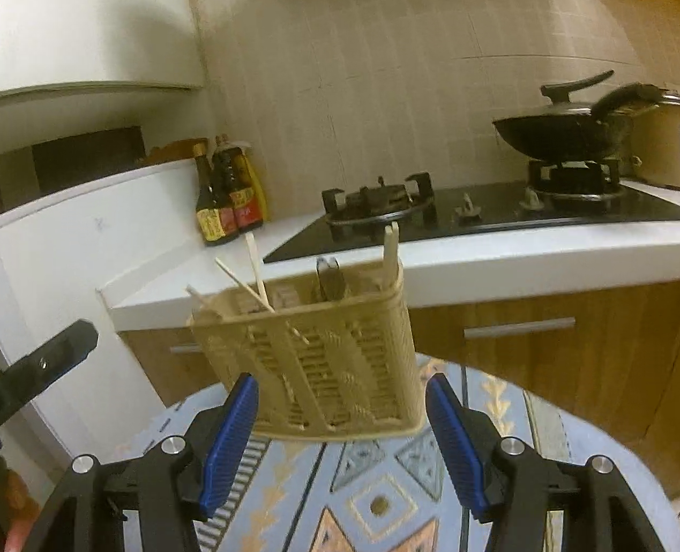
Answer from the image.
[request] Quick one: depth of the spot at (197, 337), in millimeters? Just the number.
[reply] 270
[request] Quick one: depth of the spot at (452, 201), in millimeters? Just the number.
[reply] 609
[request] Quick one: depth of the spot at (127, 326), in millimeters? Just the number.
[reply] 534
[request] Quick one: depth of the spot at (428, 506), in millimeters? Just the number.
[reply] 195
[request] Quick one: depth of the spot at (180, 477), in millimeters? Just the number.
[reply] 62
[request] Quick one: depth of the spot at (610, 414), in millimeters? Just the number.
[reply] 362
